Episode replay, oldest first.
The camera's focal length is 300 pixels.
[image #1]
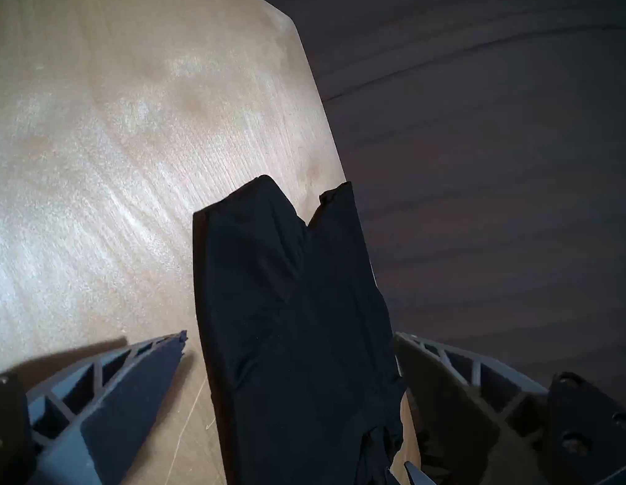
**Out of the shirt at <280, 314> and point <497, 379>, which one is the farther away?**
shirt at <280, 314>

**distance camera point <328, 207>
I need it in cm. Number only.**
41.9

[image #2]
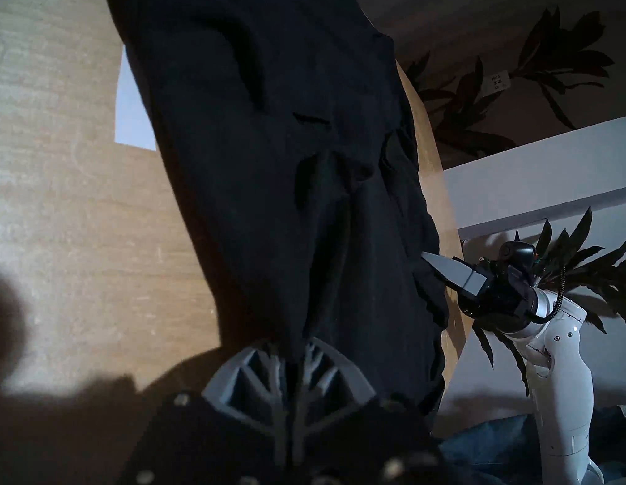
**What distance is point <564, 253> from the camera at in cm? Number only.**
113.6

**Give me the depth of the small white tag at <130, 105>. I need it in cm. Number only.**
9.5

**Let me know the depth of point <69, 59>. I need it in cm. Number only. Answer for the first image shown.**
12.6

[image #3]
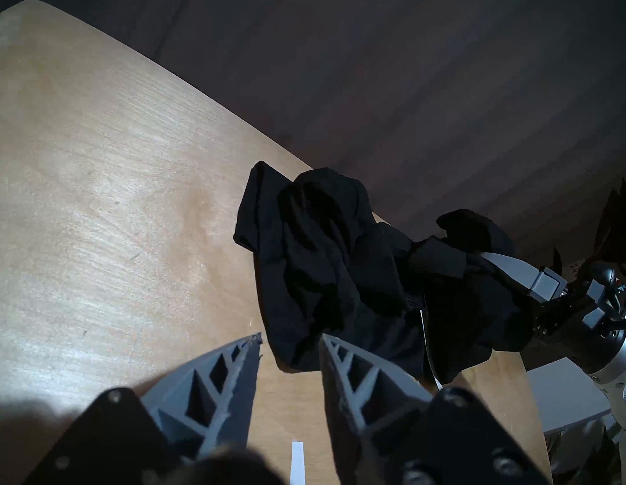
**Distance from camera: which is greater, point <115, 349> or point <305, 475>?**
point <305, 475>

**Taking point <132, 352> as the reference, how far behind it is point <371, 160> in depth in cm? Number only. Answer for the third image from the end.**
102.0

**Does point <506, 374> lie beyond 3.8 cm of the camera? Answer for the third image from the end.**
yes

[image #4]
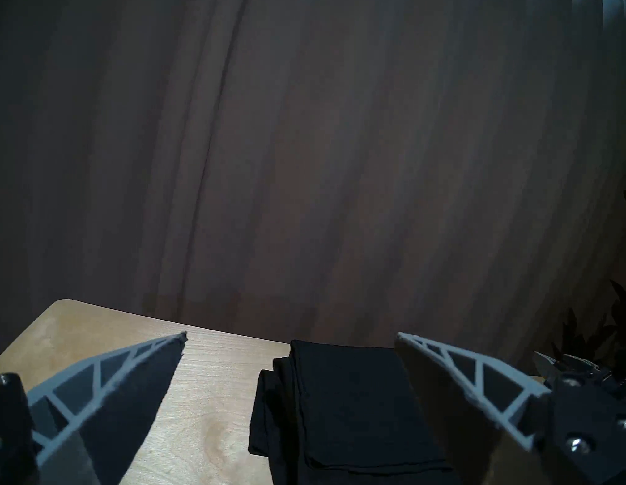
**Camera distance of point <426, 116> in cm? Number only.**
93.2

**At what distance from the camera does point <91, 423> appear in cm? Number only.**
5.6

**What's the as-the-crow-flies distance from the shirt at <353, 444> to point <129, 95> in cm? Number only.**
95.8

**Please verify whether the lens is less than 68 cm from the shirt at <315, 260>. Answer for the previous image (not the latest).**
yes

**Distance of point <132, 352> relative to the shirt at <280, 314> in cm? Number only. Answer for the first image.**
18.1

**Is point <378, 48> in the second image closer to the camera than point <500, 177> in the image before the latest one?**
yes

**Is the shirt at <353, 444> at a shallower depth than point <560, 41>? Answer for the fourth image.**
yes

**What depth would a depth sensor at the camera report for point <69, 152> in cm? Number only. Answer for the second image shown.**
7.5

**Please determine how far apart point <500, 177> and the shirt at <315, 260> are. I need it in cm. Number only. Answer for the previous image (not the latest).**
114.1

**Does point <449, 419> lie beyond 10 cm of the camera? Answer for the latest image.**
no

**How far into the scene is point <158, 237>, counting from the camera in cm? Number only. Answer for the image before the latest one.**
20.5

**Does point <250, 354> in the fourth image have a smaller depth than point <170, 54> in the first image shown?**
no

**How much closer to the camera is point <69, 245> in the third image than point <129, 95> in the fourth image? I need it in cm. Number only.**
60.5

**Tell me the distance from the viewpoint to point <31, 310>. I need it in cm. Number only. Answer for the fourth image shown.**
88.8

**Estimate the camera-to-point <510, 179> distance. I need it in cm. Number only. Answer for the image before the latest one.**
113.9

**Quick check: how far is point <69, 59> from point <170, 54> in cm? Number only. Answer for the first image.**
8.9

